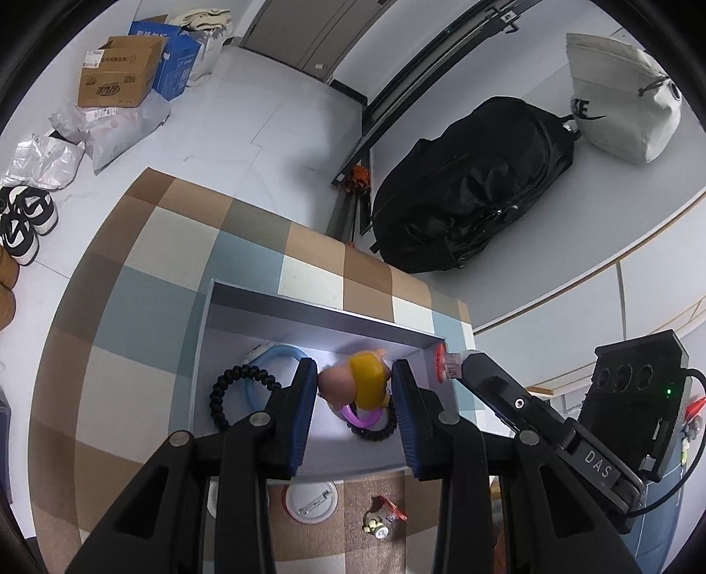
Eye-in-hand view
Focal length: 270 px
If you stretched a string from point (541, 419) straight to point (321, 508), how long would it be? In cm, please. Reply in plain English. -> The distance from point (541, 419) to point (321, 508) is 15.5 cm.
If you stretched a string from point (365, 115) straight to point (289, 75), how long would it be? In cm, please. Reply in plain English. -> The distance from point (365, 115) to point (289, 75) is 67.1 cm.
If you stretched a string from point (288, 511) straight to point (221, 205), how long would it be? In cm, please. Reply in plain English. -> The distance from point (288, 511) to point (221, 205) is 25.5 cm.
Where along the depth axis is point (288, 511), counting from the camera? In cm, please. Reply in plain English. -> The distance from the camera to point (288, 511) comes out to 14.0 cm.
